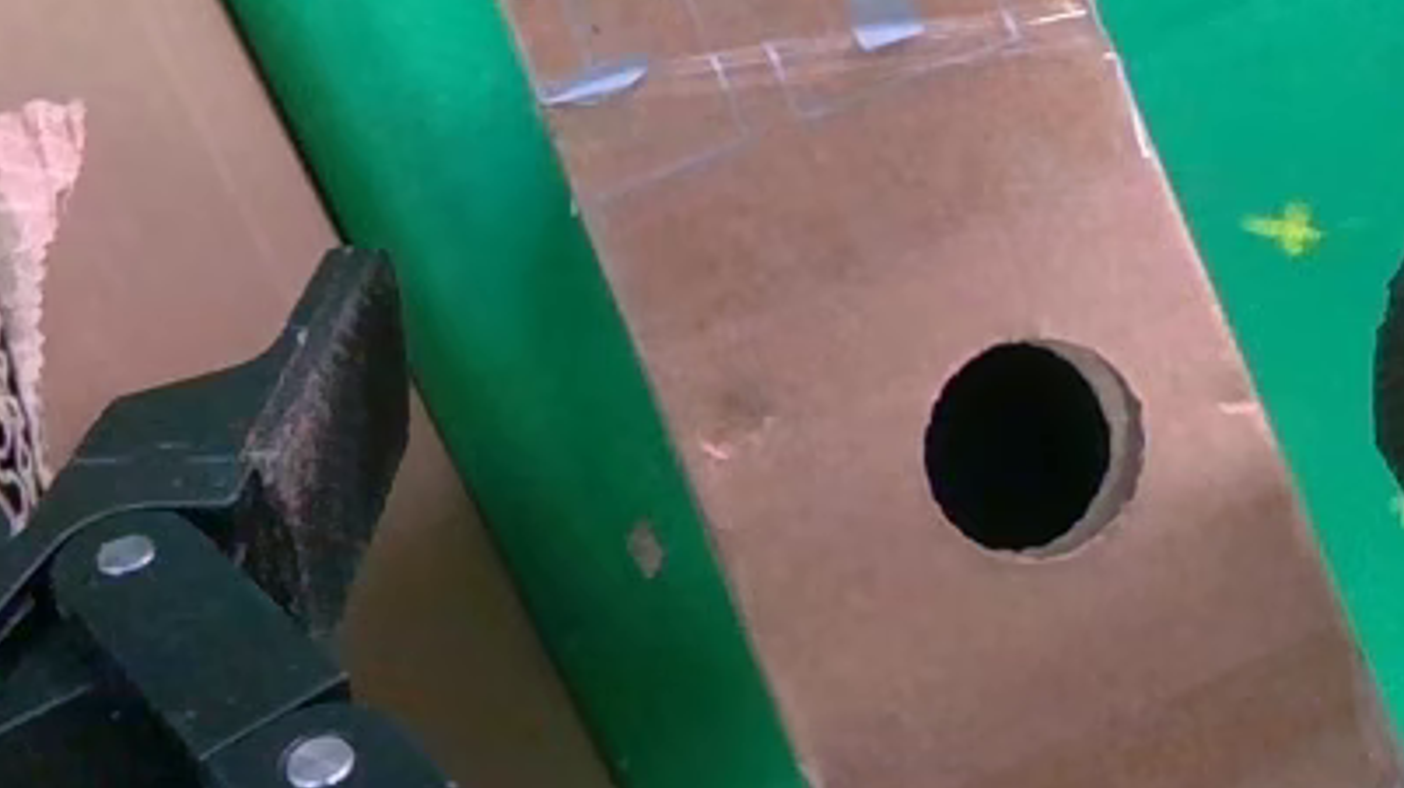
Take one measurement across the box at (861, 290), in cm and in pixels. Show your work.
Real span ≈ 5.4 cm
Opposite edges: (645, 378), (1161, 169)
Apparent span = √((1161 − 645)² + (378 − 169)²) = 557 px
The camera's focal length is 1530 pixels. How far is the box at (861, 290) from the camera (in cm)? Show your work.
Depth = focal length × real span / apparent span = 1530 × 5.4 / 557 = 14.8 cm
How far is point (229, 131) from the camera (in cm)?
31.8
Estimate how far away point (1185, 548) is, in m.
0.151
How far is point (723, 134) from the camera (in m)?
0.148
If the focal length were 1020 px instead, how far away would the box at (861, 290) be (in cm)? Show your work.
Depth = focal length × real span / apparent span = 1020 × 5.4 / 557 = 9.9 cm
